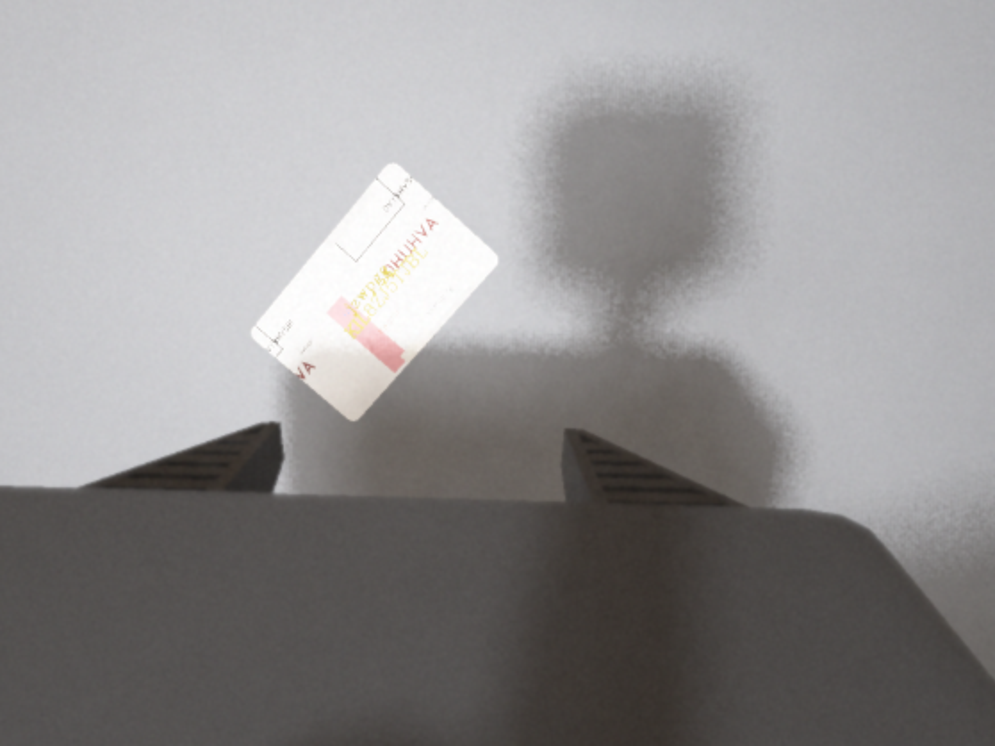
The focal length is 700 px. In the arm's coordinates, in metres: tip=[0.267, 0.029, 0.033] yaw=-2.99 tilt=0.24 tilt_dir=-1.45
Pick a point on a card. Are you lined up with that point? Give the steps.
Card: at (375, 293)
Going straight down, the gripper lands at: (442, 346)
Offset right in the image ≈ -0.026 m
Offset up in the image ≈ 0.020 m
Image right, in the arm's axes = (cos(yaw), sin(yaw)) = (cos(-2.99), sin(-2.99)) = (-0.989, -0.151)
Image up, in the arm's axes = (-sin(yaw), cos(yaw)) = (0.151, -0.989)
Move = offset right · image right + offset up · image up = -0.026 · (-0.989, -0.151) + 0.020 · (0.151, -0.989) = (0.029, -0.016) m
Target = tip + move = (0.267, 0.029) + (0.029, -0.016) = (0.296, 0.013) m
Length of the move = √(0.029² + (-0.016)²) = 0.033 m
Lined up (within 0.02 m)? 0.033 ≥ 0.02, so no
